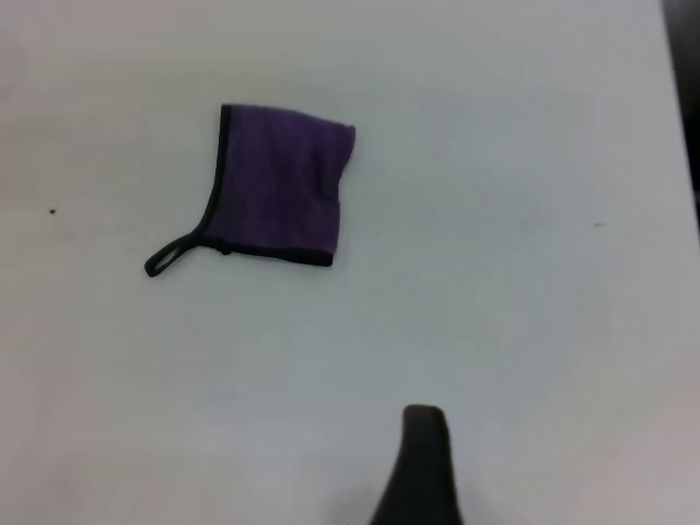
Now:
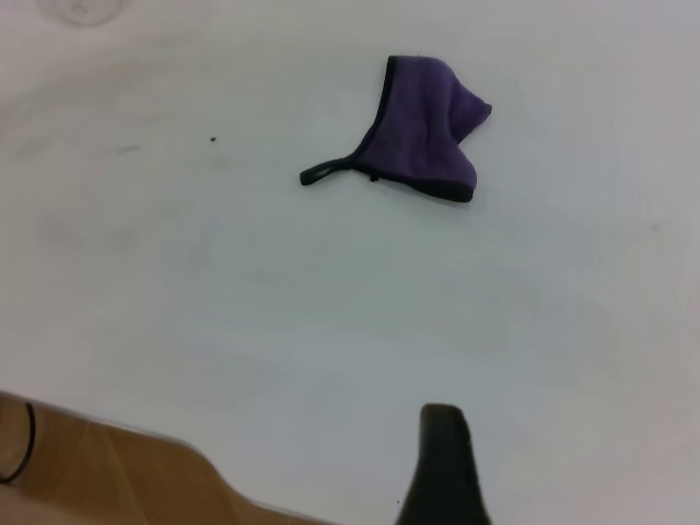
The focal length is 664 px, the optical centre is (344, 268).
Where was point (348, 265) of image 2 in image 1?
[213, 355]
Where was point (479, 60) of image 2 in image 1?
[320, 97]
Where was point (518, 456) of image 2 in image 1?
hidden
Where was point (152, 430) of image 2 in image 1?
out of view
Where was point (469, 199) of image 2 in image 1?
[331, 262]
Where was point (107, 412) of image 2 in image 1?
out of view
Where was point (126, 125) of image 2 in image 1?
out of view
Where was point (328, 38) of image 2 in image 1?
[153, 93]
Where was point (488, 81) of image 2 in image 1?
[332, 120]
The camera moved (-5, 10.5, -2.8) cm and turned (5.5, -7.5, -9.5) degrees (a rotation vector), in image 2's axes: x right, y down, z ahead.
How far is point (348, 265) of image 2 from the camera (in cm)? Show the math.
In image 1: (213, 355)
Lens distortion: small
Corrected for the turn = (213, 355) rotated by (-5.5, 7.5, 9.5) degrees = (282, 403)
Disparity in y = 403 - 265 = 138 px
Pixels from centre = 403 - 268 = 135 px
Depth = (focal length * move down - pixels from centre * move ahead) / disparity = (664 * 10.5 - 135 * (-2.8)) / 138 = (6972 - (-378)) / 138 = 7350 / 138 = 53.3 cm
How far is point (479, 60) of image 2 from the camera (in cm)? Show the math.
In image 1: (320, 97)
Lens distortion: small
Corrected for the turn = (320, 97) rotated by (-5.5, 7.5, 9.5) degrees = (429, 168)
Disparity in y = 168 - 60 = 108 px
Pixels from centre = 168 - 268 = -100 px
Depth = (focal length * move down - pixels from centre * move ahead) / disparity = (664 * 10.5 - (-100) * (-2.8)) / 108 = (6972 - 280) / 108 = 6692 / 108 = 62.0 cm
